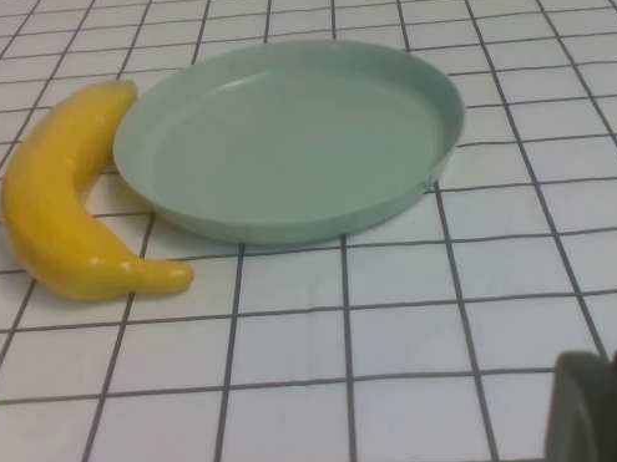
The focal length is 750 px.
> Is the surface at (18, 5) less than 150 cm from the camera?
Yes
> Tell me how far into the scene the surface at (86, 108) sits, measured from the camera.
42.8 cm
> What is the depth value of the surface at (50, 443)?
28.5 cm
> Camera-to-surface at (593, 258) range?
33.6 cm
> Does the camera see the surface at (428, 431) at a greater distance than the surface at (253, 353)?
No
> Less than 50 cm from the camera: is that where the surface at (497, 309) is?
Yes
